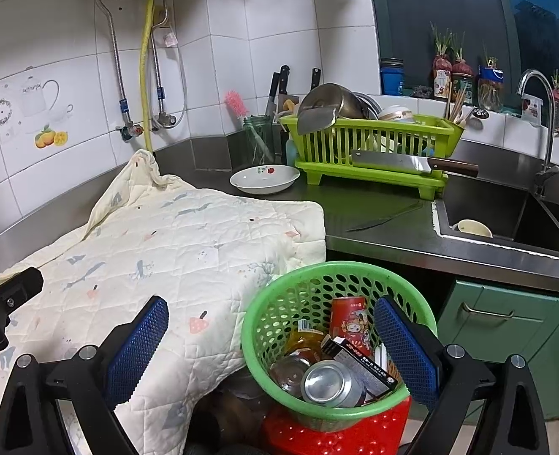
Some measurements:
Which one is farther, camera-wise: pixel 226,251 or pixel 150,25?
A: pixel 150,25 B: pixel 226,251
A
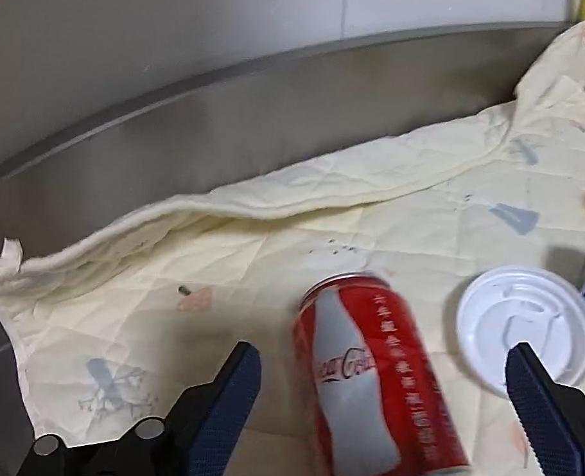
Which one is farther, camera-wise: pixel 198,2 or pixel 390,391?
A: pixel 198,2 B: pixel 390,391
A
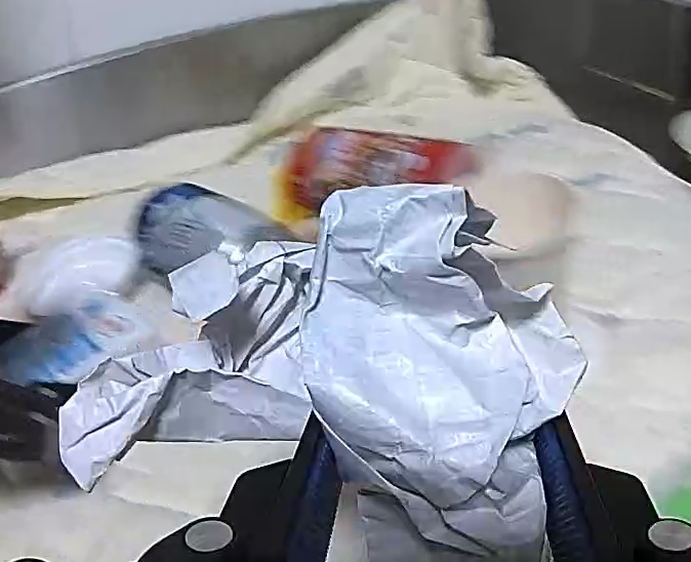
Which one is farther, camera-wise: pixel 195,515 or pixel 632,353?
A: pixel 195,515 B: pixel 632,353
B
